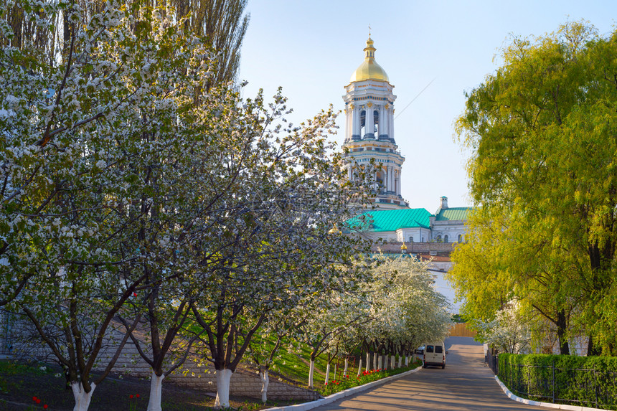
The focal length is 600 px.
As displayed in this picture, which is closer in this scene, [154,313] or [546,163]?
[154,313]

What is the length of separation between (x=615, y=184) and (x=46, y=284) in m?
16.5

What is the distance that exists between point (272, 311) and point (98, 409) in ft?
13.9

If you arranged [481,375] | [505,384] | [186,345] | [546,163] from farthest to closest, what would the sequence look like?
[481,375] > [505,384] > [546,163] > [186,345]

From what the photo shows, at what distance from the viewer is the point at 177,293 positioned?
9734mm

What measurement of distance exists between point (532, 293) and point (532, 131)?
19.1 feet

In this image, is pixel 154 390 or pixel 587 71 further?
pixel 587 71

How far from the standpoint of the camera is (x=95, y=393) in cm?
1398

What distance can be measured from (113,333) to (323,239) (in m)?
9.97

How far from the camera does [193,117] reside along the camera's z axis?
9.55m

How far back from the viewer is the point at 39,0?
6570 mm

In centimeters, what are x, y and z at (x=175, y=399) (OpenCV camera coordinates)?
(-352, 512, 1577)

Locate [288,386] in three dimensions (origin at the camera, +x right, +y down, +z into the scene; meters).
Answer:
(-0.70, 6.24, 20.50)

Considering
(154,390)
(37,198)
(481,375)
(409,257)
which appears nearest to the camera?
(37,198)

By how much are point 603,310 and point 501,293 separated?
25.3 feet

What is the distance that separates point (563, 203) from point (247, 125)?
11.8m

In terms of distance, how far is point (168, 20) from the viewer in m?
10.5

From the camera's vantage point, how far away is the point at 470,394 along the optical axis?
86.1ft

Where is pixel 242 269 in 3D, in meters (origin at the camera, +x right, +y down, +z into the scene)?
(-1.18, 1.15, 10.69)

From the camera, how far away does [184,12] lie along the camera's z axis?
21.2m

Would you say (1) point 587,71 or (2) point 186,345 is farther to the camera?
(1) point 587,71

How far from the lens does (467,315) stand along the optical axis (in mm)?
27844

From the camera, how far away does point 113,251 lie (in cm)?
1029
